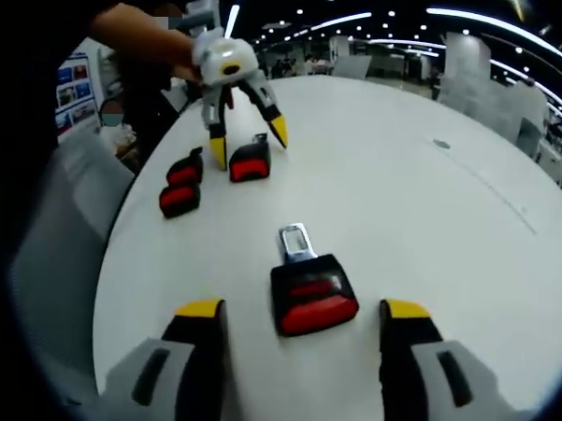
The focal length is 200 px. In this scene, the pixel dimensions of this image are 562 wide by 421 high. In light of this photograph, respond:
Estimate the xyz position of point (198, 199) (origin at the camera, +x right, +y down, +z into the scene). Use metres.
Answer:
(-0.100, -0.014, 0.226)

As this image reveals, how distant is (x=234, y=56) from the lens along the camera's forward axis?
177 millimetres

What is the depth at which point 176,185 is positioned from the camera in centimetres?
21.7

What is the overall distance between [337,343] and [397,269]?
76 mm

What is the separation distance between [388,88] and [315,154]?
946 mm

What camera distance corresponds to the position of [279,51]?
14.667 ft

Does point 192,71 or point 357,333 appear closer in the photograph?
point 357,333

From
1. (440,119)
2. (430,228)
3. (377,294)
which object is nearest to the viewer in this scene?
(377,294)

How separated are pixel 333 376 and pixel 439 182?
0.849 ft

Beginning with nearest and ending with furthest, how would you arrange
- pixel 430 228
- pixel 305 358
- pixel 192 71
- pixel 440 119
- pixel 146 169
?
pixel 305 358
pixel 430 228
pixel 192 71
pixel 146 169
pixel 440 119

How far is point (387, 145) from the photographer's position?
0.948ft

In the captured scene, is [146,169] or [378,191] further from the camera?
[146,169]

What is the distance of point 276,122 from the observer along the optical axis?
0.866ft

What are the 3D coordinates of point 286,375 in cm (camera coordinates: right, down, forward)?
(0.1, 10.3, 9.1)

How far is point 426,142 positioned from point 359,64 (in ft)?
4.20

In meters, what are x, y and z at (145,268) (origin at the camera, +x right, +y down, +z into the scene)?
(-0.146, 0.060, 0.168)

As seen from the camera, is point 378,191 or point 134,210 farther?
point 134,210

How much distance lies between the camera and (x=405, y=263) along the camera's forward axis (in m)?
0.14

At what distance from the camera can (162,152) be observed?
0.43 metres

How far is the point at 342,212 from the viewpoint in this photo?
18.9 cm

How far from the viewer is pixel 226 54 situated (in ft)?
0.56

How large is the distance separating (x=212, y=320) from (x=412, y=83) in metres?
5.99

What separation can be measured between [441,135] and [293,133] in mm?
352
